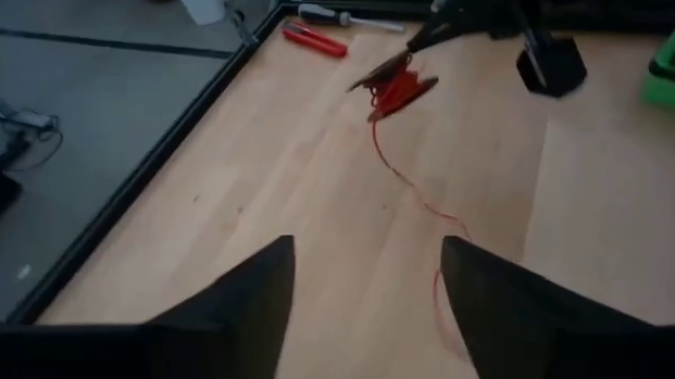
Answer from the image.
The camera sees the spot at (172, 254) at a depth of 414 millimeters.
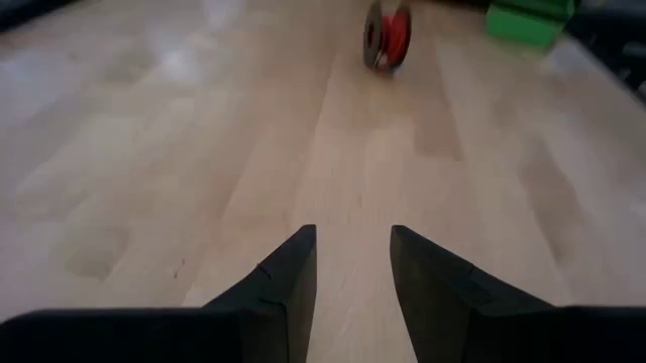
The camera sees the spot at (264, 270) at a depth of 72 millimeters.
